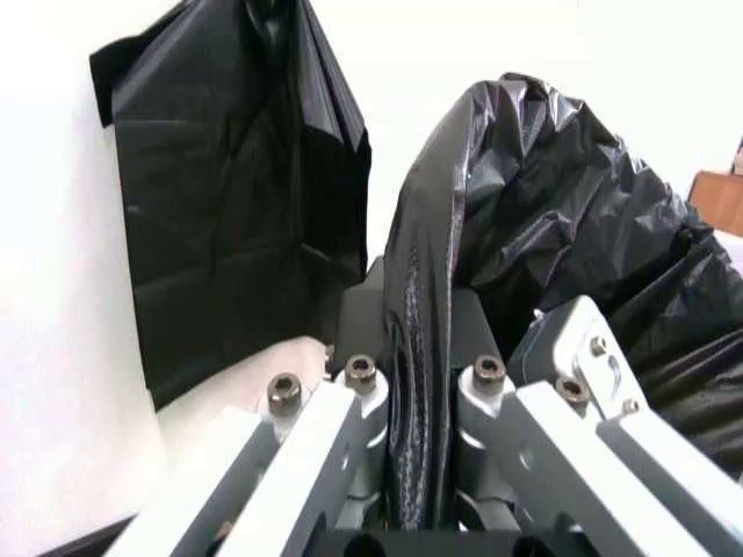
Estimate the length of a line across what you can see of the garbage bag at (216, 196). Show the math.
Physical size ~ 25.1 cm
Edges: (124, 212), (368, 170)
Size in the image = sqrt((368 - 124)**2 + (212 - 170)**2) = 248 px
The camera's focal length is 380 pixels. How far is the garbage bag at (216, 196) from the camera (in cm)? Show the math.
Distance = focal length * physical size / size in the image = 380 * 25.1 / 248 = 38.5 cm
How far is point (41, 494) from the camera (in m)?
0.424
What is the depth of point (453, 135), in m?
0.120
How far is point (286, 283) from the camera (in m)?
0.514
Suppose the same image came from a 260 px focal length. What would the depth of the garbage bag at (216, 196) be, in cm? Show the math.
Distance = focal length * physical size / size in the image = 260 * 25.1 / 248 = 26.3 cm
